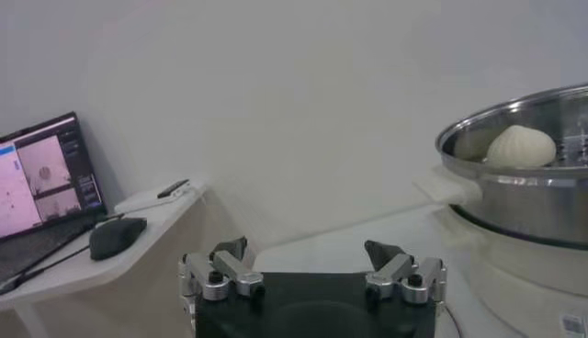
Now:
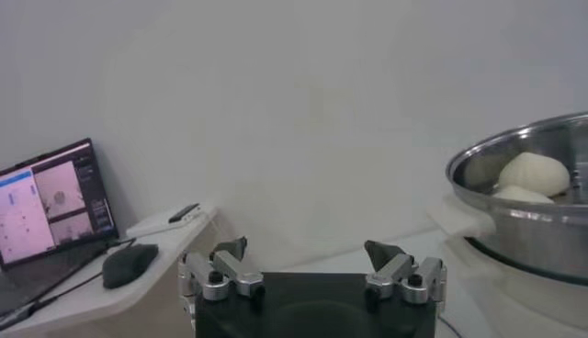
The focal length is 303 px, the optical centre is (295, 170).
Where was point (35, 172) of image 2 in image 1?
[18, 146]
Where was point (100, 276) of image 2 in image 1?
[88, 249]
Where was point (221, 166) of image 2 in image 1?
[211, 142]
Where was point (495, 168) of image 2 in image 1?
[484, 141]
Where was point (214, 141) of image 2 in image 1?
[203, 116]
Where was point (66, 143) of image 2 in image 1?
[50, 117]
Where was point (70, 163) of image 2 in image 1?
[54, 137]
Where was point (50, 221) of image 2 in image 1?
[36, 198]
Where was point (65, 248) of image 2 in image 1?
[52, 224]
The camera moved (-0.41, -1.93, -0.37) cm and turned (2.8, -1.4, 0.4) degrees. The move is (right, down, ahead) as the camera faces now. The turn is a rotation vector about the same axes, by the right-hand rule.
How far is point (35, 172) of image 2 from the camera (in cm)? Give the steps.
Same point in image 1: (18, 146)
Lens distortion: small
Corrected for the turn = (18, 146) rotated by (-2.8, 1.4, -0.4) degrees = (32, 163)
Disparity in y = 163 - 172 = -9 px, too small to triangulate
Depth ~ 73.6 cm
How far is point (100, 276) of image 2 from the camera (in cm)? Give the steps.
Same point in image 1: (88, 249)
Lens distortion: small
Corrected for the turn = (88, 249) rotated by (-2.8, 1.4, -0.4) degrees = (96, 265)
Disparity in y = 265 - 276 = -11 px
Pixels from centre = 265 - 170 = 95 px
Depth = (focal length * move down - pixels from centre * move ahead) / disparity = (303 * (-1.93) - 95 * (-0.37)) / (-11) = (-584.79 - (-35.15)) / (-11) = -549.64 / (-11) = 50.0 cm
